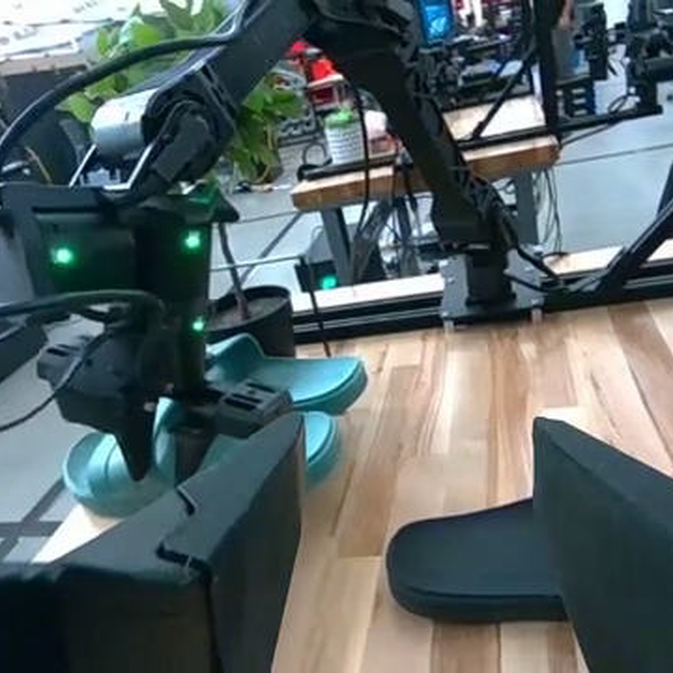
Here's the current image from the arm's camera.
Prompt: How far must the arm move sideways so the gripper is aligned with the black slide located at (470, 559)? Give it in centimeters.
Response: 5.7 right

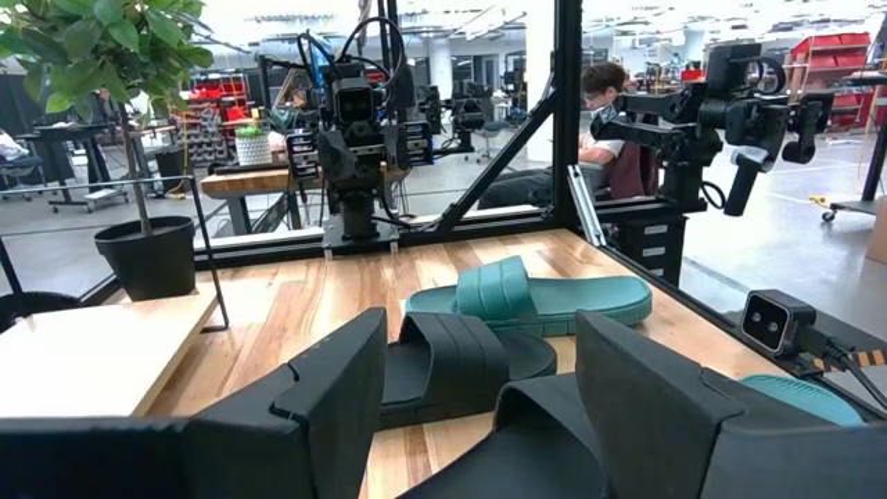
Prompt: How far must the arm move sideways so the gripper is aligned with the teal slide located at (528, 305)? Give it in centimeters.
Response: 7.2 right

